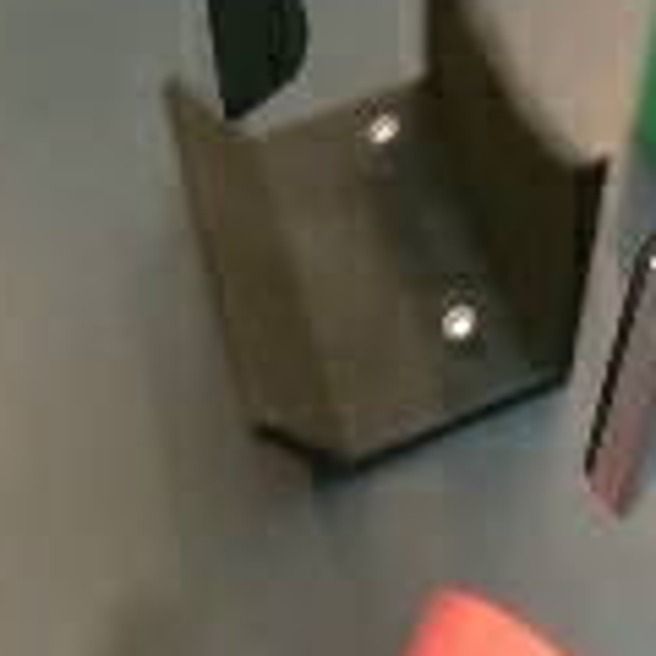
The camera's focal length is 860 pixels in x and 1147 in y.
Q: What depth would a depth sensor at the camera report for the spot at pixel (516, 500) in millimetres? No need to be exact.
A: 260 mm
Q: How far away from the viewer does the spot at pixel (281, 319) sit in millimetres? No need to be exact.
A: 278 mm
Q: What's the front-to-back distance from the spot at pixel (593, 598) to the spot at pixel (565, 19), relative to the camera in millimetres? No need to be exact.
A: 125 mm
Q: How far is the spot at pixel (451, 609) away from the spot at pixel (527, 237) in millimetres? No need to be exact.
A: 99 mm
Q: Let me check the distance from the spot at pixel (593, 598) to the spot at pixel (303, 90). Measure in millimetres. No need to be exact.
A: 198 mm
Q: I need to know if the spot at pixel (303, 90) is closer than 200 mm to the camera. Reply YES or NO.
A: NO
